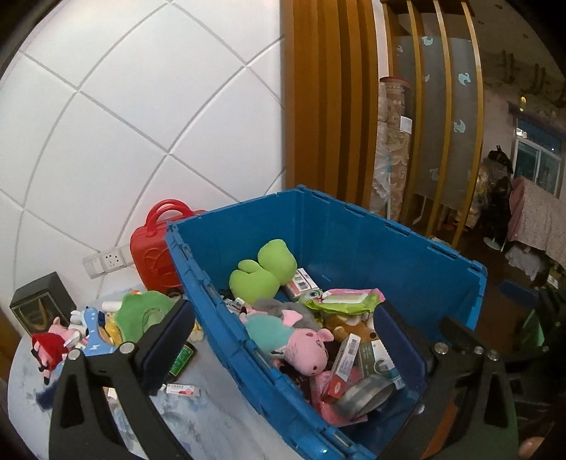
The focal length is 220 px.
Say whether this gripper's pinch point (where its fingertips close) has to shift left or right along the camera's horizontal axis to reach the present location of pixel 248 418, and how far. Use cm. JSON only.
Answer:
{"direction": "left", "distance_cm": 6.7}

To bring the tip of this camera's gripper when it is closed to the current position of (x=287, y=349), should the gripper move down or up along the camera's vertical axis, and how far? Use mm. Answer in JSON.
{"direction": "down", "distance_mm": 154}

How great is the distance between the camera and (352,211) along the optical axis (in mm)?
477

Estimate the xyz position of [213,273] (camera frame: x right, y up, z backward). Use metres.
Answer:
(-0.176, -0.088, -0.531)

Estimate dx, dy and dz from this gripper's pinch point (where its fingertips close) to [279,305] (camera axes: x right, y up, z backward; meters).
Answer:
(-0.007, -0.118, -0.351)

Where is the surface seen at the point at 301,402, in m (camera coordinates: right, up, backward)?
(0.015, -0.127, -0.133)

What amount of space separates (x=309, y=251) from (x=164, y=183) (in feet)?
1.616

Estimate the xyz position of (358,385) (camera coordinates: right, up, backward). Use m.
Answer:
(0.114, -0.221, -0.257)

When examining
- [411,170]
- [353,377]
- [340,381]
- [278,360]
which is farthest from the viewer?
[411,170]

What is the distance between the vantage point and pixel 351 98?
68.3 centimetres

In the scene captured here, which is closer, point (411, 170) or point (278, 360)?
point (278, 360)

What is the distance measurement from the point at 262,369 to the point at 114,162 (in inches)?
25.65

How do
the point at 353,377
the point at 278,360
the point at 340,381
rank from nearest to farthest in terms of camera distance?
1. the point at 340,381
2. the point at 353,377
3. the point at 278,360

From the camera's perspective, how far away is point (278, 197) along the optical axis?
586 millimetres

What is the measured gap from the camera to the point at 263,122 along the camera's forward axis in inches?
27.34

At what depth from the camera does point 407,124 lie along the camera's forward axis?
0.917m

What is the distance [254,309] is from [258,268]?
0.105m

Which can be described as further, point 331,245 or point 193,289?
point 331,245

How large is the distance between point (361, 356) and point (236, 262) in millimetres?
385

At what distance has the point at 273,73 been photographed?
0.619 meters

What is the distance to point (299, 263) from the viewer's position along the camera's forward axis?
0.685 m

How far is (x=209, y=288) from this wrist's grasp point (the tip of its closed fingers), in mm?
153

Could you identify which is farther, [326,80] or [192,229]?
[326,80]

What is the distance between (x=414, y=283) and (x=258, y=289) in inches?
14.03

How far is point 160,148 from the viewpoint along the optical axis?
535 mm

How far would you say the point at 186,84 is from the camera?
48.6cm

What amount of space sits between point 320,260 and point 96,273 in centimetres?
74.3
